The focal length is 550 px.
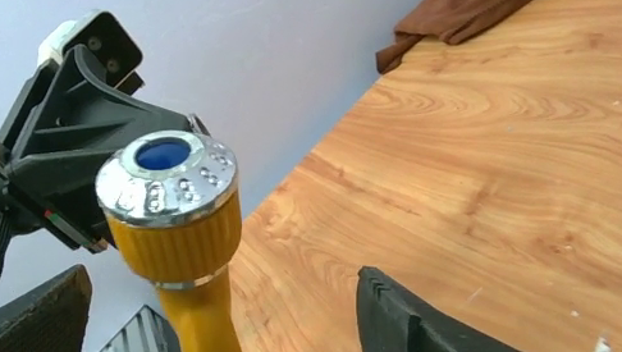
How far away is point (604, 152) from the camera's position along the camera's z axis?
406mm

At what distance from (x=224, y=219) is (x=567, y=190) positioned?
1.076ft

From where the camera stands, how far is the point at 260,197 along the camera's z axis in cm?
76.4

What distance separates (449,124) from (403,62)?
21.0cm

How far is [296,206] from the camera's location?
0.654 meters

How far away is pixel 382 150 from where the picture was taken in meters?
0.615

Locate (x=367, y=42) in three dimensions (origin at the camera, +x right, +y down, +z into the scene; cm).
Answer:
(7.5, -18.1, 78.2)

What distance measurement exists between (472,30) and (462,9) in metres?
0.041

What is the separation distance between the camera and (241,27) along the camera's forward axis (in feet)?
2.332

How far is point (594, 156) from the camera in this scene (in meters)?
0.409

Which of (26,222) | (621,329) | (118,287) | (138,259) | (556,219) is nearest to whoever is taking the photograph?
(138,259)

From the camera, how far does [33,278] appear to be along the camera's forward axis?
66.9 centimetres

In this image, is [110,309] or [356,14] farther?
[356,14]

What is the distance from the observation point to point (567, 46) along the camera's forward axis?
0.529m

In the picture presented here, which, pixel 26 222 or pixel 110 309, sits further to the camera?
pixel 110 309

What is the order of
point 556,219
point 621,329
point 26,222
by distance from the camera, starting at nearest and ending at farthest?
point 26,222, point 621,329, point 556,219

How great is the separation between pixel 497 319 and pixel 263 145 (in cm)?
45.4

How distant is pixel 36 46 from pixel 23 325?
61.6 centimetres

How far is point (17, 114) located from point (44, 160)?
0.051 metres

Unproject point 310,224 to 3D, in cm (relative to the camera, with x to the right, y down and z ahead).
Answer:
(-0.2, 5.3, 59.9)

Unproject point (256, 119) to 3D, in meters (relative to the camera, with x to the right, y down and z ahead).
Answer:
(-0.075, -0.075, 0.741)

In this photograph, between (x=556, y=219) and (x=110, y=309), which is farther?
(x=110, y=309)

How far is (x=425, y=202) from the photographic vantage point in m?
0.496
